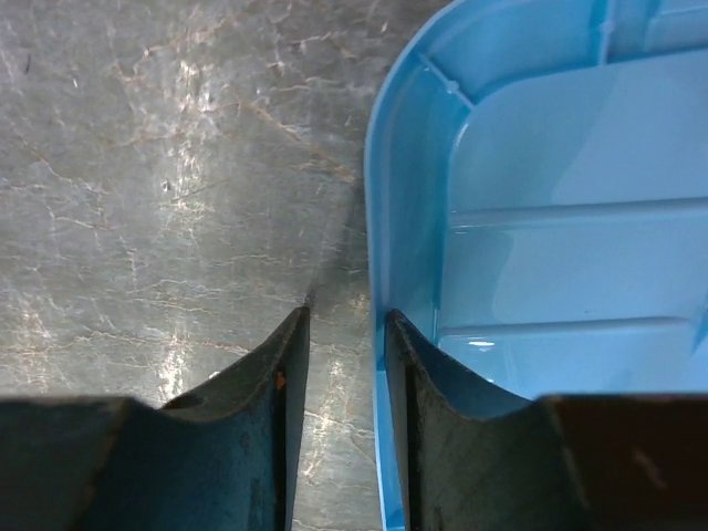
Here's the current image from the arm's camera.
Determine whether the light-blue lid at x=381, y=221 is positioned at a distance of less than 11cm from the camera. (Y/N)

N

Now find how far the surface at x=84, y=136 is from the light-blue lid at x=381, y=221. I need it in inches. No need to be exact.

Approx. 4in

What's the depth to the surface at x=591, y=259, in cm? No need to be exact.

Approx. 13cm

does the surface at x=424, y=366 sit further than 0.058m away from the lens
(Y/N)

Y

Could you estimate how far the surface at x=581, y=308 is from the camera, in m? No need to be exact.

Approx. 0.14m

